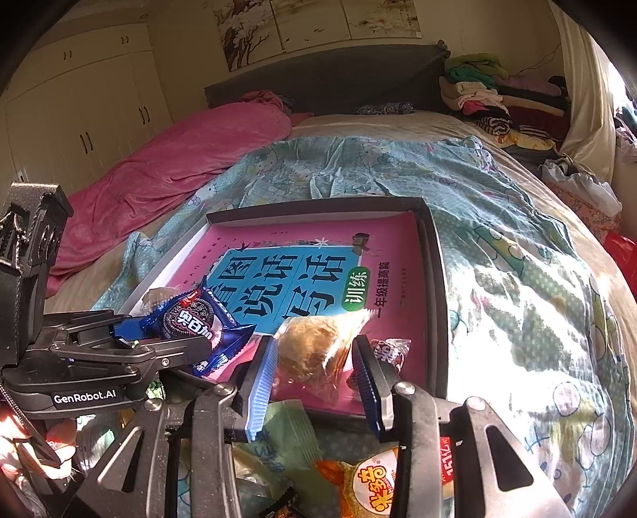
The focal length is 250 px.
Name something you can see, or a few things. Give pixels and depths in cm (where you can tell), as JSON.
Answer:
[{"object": "clear-wrapped golden-brown pastry", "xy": [314, 345]}, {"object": "pink-and-blue book", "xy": [303, 274], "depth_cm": 23.2}, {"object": "teal cartoon-print quilt", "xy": [498, 255], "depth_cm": 19.0}]

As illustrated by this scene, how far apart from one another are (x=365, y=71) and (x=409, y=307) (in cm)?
201.9

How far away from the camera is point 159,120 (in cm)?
190.4

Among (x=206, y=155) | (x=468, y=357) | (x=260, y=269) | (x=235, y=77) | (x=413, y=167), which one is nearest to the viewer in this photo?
(x=468, y=357)

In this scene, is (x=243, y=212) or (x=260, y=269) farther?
(x=243, y=212)

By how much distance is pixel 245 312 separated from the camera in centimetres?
21.0

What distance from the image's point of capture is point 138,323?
156mm

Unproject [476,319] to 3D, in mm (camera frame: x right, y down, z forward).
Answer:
(122, 31, 154)

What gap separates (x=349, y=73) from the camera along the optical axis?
54.98 inches

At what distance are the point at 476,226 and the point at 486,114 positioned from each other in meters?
1.388

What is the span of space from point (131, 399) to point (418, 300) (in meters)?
0.199

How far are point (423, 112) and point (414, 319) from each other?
169.8 cm

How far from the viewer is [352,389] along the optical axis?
0.124m

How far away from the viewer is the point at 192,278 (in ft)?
0.890

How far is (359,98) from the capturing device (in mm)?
1496

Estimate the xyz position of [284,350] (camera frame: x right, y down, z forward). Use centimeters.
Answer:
(-1.7, 3.9, 12.9)

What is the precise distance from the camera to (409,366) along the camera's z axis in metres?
0.141

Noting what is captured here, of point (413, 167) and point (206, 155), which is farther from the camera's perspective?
point (206, 155)
